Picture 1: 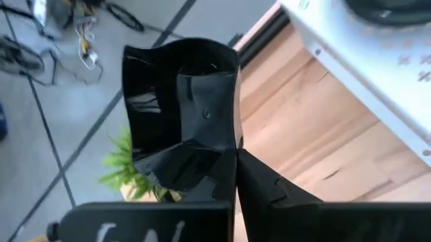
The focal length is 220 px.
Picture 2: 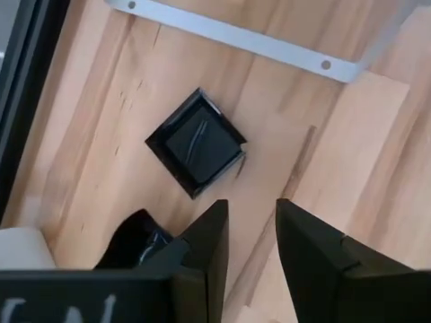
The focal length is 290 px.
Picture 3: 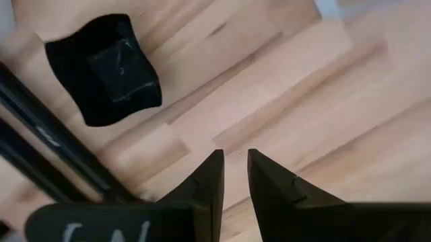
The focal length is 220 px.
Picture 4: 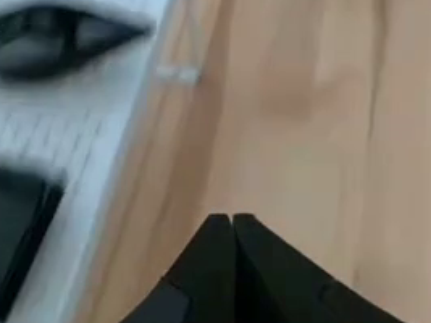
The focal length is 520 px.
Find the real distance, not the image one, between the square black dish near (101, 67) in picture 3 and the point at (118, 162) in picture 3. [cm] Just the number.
11.4

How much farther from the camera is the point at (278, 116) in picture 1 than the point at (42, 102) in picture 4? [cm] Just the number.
6.7

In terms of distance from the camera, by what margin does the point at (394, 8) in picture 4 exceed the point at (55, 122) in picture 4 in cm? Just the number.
21.3

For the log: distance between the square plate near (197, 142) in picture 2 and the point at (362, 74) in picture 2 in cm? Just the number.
13.3

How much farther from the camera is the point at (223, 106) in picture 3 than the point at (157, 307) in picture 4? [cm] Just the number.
16.6

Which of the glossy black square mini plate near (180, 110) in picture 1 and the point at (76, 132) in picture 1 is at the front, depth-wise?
glossy black square mini plate near (180, 110) in picture 1

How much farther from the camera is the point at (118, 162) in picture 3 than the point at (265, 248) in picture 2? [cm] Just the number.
3.8

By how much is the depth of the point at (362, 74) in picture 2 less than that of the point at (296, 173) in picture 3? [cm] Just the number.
5.4

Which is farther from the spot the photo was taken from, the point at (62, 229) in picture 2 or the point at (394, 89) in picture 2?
point at (62, 229) in picture 2

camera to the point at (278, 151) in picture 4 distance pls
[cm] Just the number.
39.6

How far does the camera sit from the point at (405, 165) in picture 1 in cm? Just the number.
24.4

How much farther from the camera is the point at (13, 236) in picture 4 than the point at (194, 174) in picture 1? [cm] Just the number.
7.2

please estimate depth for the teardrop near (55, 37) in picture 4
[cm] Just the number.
24.3

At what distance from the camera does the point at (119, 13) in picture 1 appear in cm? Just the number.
174.9

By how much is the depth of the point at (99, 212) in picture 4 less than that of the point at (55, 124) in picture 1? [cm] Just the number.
217.9

